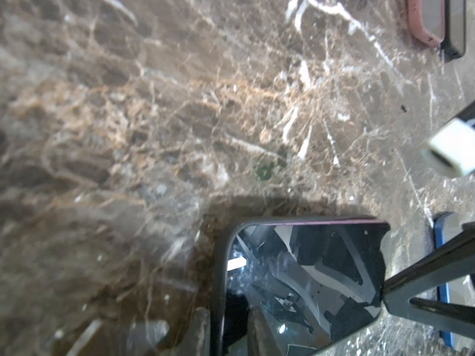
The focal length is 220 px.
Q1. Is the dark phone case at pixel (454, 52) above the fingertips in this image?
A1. Yes

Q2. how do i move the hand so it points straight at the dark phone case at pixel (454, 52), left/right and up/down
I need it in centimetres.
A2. 30.7 cm right; 11.7 cm up

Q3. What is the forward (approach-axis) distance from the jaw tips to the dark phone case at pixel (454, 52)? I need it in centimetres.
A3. About 27.7 cm

